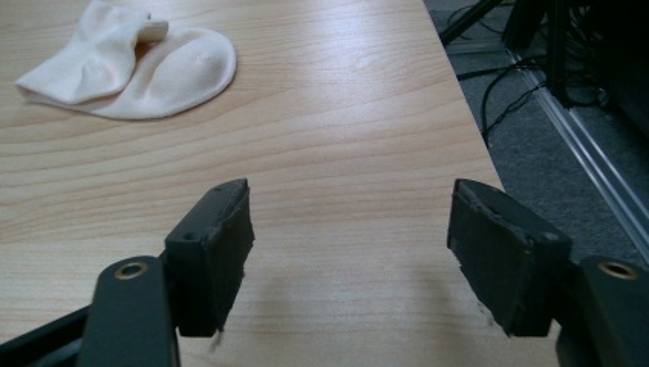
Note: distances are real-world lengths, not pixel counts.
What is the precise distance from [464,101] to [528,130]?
1.015m

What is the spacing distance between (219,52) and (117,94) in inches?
2.46

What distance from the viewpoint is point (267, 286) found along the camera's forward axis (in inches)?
4.56

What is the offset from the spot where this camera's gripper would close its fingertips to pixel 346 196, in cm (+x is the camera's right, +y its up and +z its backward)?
(0.1, 0.1, -2.4)

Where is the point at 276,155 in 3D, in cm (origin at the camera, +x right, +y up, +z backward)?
(-2.2, 1.3, -15.2)

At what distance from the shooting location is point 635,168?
908mm

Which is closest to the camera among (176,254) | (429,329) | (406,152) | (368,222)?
(176,254)

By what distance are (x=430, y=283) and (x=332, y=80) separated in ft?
0.389

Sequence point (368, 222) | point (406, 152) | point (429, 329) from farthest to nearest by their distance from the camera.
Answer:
1. point (406, 152)
2. point (368, 222)
3. point (429, 329)

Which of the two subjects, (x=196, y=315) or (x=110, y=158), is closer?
(x=196, y=315)

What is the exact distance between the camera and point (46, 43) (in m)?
0.223

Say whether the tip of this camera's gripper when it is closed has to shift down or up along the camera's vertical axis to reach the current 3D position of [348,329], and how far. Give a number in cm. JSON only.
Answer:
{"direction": "down", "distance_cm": 4.0}

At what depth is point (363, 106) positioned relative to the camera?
169 mm

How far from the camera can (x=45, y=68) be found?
0.188 m

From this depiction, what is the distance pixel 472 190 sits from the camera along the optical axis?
0.295 ft

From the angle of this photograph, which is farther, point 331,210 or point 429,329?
point 331,210

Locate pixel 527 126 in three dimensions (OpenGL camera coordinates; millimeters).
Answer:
(628, 176, -1021)

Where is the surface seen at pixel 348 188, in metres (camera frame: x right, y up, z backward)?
(0.010, -0.002, -0.139)

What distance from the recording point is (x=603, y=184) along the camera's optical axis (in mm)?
885

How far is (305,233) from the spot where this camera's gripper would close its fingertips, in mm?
26

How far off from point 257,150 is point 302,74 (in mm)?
60

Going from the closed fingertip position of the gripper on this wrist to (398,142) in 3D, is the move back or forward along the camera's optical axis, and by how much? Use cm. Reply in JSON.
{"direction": "forward", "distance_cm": 4.1}

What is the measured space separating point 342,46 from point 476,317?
0.535ft

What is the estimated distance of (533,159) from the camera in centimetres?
94.8

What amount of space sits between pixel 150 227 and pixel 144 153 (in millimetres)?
43

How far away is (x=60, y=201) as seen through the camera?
143 millimetres

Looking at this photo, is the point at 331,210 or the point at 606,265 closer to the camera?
the point at 606,265
